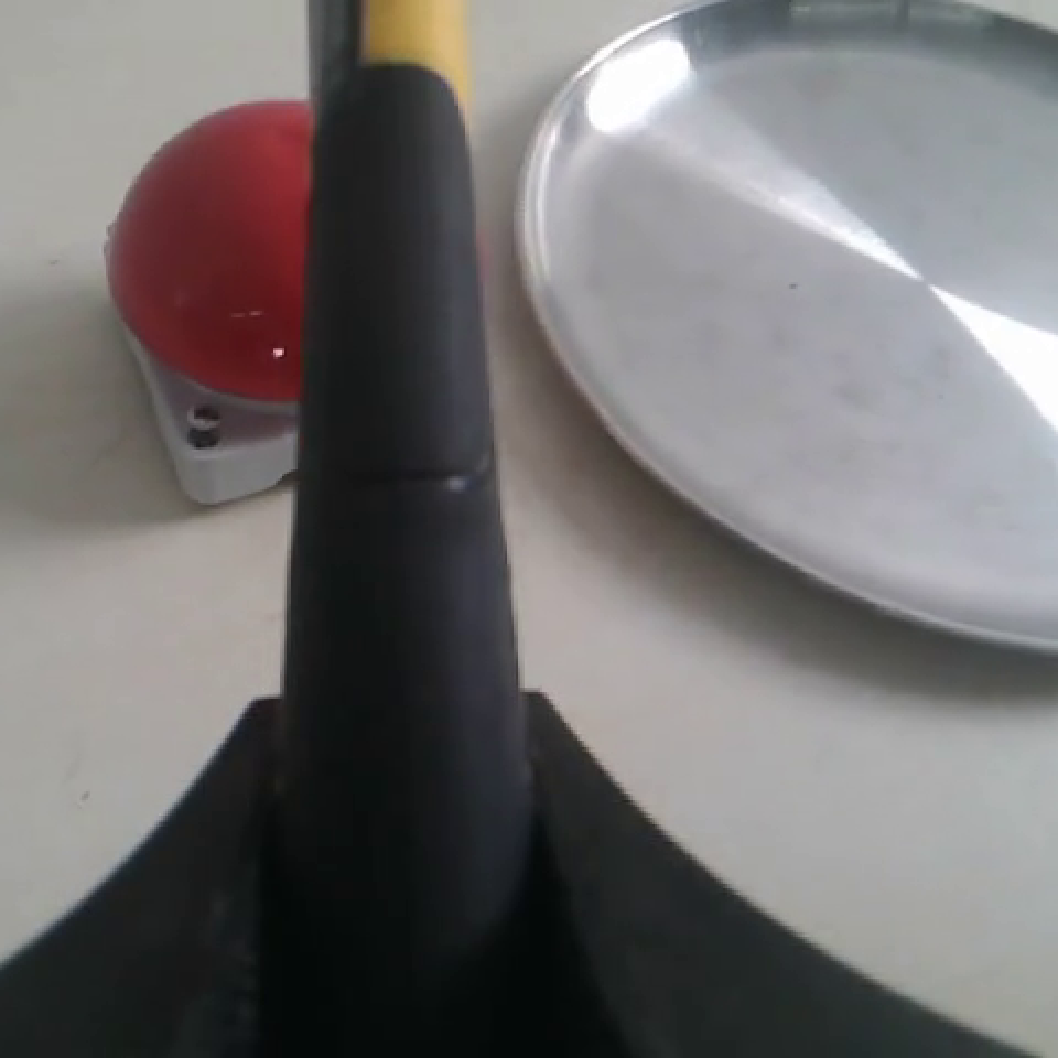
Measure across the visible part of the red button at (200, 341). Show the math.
Real size ≈ 9.8 cm
Edges: (192, 498), (212, 115)
Size in the image = √((212 − 192)² + (498 − 115)²) = 384 px
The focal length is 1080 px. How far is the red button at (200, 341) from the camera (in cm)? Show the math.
Distance from the camera = focal length × real size ÷ size in the image = 1080 × 9.8 ÷ 384 = 27.6 cm
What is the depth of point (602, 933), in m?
0.070
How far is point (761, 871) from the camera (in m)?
0.247
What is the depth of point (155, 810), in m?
0.249
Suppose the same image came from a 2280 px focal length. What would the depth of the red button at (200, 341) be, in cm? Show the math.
Distance from the camera = focal length × real size ÷ size in the image = 2280 × 9.8 ÷ 384 = 58.2 cm
